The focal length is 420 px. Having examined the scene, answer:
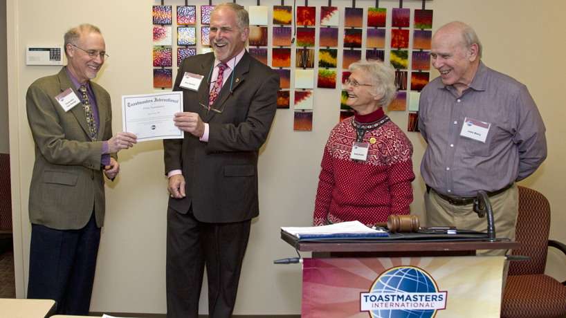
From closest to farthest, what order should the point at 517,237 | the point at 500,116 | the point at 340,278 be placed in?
1. the point at 340,278
2. the point at 500,116
3. the point at 517,237

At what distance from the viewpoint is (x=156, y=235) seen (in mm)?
3201

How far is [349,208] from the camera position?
2.45 metres

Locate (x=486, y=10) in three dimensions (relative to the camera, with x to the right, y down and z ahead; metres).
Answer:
(1.52, -1.11, 3.12)

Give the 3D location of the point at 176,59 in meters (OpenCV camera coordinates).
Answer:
(-0.79, -0.73, 3.09)

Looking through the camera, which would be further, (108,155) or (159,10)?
(159,10)

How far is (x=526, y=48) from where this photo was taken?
3156 mm

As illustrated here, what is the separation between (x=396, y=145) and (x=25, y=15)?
276cm

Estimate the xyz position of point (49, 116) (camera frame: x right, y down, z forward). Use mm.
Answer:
(-1294, -236, 2320)

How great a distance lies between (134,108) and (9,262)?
3174 millimetres

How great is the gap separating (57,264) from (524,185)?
10.9ft

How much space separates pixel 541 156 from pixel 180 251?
7.22 feet

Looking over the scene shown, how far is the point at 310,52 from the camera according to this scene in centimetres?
307

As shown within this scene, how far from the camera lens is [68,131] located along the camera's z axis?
2.41 m

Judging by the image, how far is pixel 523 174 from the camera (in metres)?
2.46

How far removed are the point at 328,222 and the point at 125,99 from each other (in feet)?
4.56

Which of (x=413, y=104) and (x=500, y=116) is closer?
(x=500, y=116)

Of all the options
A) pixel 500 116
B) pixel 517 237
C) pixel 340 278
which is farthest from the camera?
pixel 517 237

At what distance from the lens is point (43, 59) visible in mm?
3025

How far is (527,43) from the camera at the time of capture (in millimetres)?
3152

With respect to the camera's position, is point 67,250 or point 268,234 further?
point 268,234

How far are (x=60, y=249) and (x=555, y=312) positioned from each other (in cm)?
290

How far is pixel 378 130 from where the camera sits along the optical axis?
2.46 m
